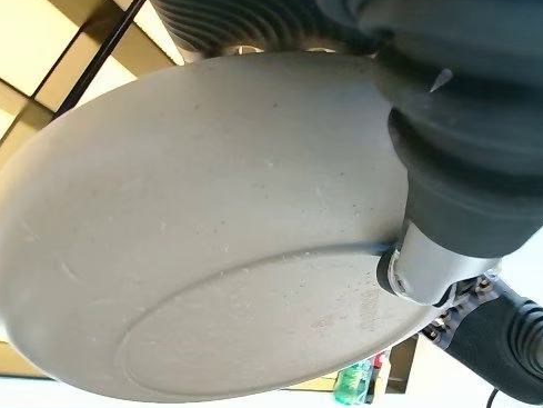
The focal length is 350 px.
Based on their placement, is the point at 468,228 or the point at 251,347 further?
the point at 251,347

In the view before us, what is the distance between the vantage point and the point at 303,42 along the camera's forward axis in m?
0.086

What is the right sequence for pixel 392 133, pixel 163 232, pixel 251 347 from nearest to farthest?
pixel 392 133 < pixel 163 232 < pixel 251 347

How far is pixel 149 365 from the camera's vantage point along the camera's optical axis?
14.6 cm

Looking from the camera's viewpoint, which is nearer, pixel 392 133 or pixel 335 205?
pixel 392 133

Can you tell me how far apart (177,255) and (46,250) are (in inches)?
1.29

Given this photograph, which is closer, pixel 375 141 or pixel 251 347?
pixel 375 141

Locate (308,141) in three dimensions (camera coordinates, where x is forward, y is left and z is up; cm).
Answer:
(8.5, -0.9, 1.5)

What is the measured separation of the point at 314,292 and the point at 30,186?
9.1 centimetres

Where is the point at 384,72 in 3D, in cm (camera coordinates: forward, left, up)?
(5.7, -1.9, 2.2)

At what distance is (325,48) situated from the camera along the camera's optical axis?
3.36 inches

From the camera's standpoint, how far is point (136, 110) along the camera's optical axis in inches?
3.31

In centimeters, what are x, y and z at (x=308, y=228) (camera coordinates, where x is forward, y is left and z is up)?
(10.2, -1.1, -0.7)

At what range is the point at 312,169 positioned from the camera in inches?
3.52

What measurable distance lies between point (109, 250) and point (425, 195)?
8.4 centimetres

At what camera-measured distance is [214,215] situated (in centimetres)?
9.6

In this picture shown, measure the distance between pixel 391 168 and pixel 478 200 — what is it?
33 millimetres

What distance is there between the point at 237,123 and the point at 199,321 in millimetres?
79

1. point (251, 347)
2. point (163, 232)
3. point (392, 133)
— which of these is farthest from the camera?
point (251, 347)

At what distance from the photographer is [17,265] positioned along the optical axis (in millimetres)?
102

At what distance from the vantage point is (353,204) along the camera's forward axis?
0.098 m

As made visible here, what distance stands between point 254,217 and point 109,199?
36 mm

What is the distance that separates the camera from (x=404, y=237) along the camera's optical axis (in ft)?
0.312
